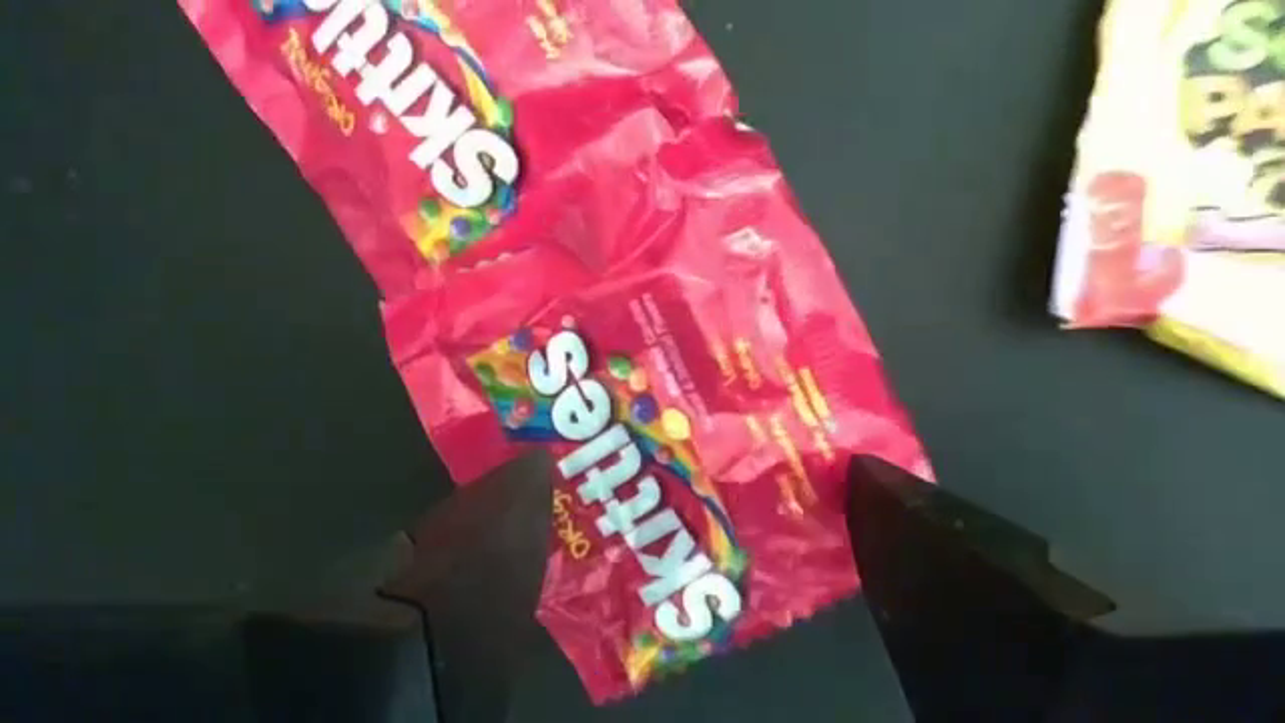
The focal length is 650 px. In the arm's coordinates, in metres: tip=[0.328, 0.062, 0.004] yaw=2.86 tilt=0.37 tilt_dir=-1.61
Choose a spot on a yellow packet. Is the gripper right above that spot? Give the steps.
Yellow packet: pixel (1203, 181)
Going straight down, the gripper lands at: (711, 475)
Gap right in the picture ≈ 0.079 m
Gap up in the picture ≈ 0.048 m
Picture right, in the arm's axes = (cos(yaw), sin(yaw)) = (cos(2.86), sin(2.86)) = (-0.961, 0.278)
Picture up, in the arm's axes = (-sin(yaw), cos(yaw)) = (-0.278, -0.961)
Move = gap right × picture right + gap up × picture up = 0.079 × (-0.961, 0.278) + 0.048 × (-0.278, -0.961) = (-0.089, -0.024) m
Goal = tip + move = (0.328, 0.062) + (-0.089, -0.024) = (0.239, 0.038) m
Distance to move = √((-0.089)² + (-0.024)²) = 0.092 m
Lined up (within 0.02 m)? 0.092 ≥ 0.02, so no
